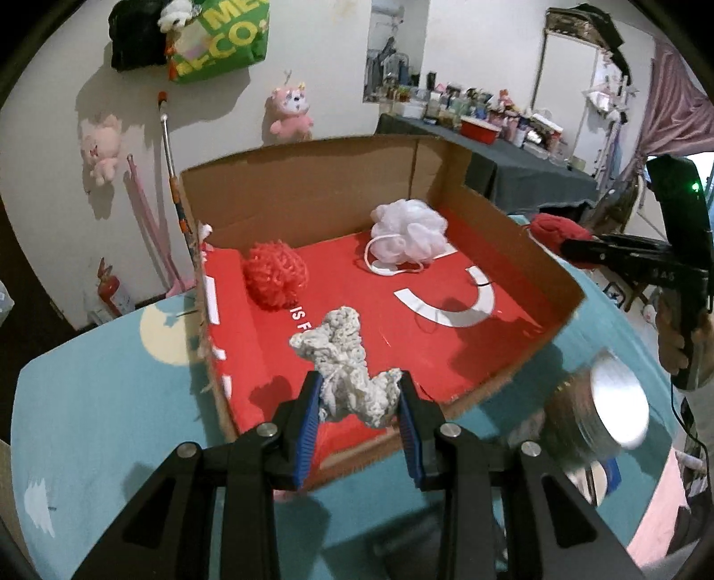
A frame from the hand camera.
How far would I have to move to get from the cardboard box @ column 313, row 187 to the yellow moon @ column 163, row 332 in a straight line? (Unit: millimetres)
About 232mm

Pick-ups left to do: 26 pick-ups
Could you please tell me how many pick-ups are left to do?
There are 26 pick-ups left to do.

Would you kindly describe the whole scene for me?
A gripper is holding a crumpled, textured cream item over an open box on a covered table, and a couple of soft, puffy items rest inside the box. Another gripper is visible on the right, holding something fuzzy. Plush toys and a bag hang on the wall behind, and a cluttered table stands further back.

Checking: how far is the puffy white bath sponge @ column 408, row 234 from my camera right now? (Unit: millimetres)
About 297mm

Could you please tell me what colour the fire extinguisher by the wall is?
Red

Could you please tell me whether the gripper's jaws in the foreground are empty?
No, they are holding something.

